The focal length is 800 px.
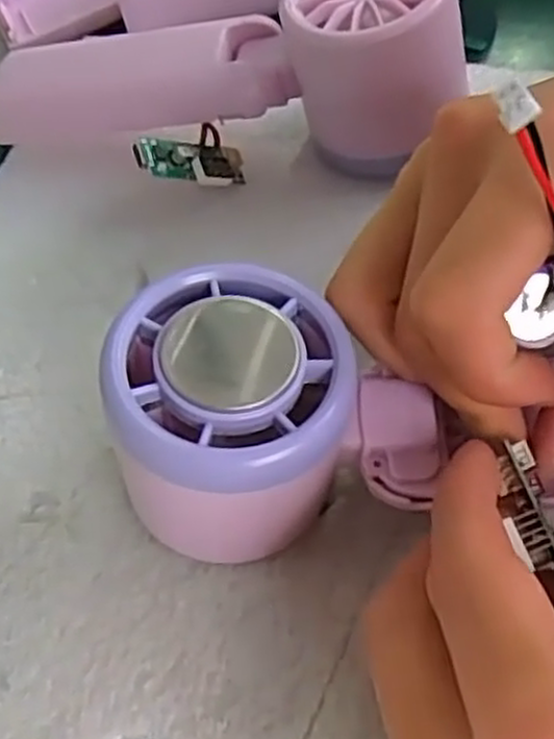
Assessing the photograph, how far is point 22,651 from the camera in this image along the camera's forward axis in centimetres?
19.6

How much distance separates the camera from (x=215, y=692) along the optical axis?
0.186 meters

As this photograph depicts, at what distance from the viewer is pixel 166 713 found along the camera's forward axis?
0.184 meters

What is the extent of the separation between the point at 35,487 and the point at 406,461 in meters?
0.103

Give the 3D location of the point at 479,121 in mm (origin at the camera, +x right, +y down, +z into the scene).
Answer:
(44, -52, 171)

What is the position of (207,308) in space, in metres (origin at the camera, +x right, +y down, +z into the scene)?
(-0.015, -0.013, 0.181)

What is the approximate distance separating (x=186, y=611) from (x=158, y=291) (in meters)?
0.079

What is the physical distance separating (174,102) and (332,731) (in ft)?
0.666

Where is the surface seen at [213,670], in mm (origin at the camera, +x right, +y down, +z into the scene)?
(-14, 72, 189)

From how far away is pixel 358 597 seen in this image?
0.644 ft

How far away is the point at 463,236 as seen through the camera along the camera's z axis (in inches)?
6.33

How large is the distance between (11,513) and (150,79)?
15.2 cm

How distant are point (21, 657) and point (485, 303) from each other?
0.137m

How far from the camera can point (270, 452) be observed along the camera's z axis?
0.166 metres

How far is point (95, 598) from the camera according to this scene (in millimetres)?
203

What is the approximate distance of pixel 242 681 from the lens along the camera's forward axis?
0.187 meters

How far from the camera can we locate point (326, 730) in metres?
0.178

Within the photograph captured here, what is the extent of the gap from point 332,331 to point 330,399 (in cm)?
1.8
